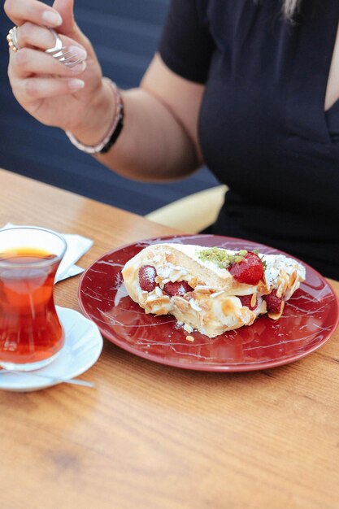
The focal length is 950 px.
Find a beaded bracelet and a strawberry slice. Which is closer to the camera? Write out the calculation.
Beaded bracelet: pixel (111, 131), depth ≈ 103.5 cm
Strawberry slice: pixel (248, 269), depth ≈ 71.8 cm
Depths: 71.8 < 103.5
Closer: strawberry slice
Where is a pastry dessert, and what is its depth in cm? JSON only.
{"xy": [211, 284], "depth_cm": 72.3}
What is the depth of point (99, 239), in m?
0.871
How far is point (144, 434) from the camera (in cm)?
63.1
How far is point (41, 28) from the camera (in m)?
0.824
